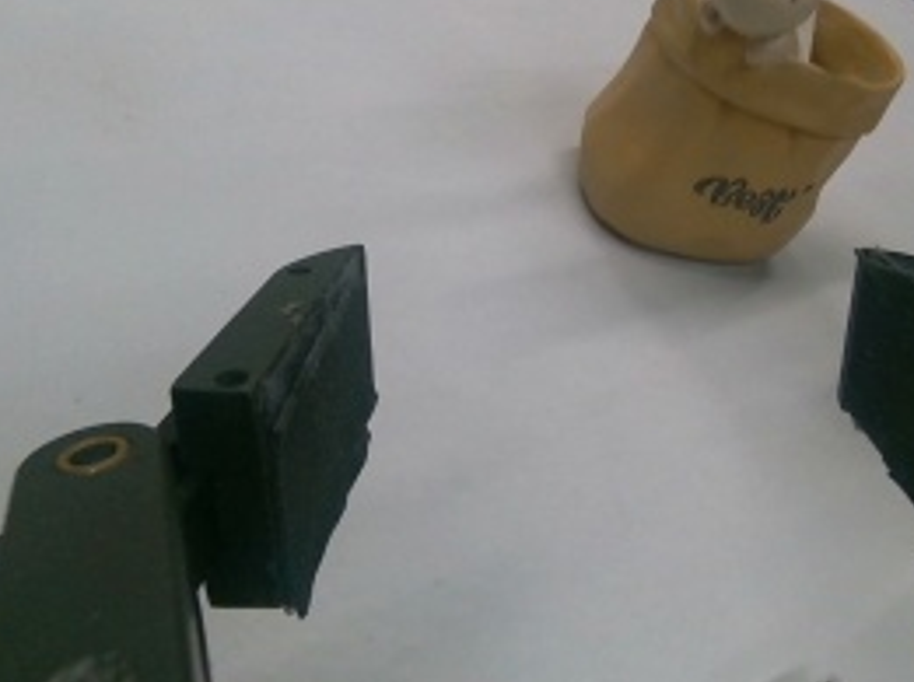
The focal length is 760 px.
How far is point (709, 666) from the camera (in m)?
0.158
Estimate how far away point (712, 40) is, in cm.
20.9
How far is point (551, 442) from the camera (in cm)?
18.6
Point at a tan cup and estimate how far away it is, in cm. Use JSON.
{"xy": [719, 138], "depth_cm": 22.1}
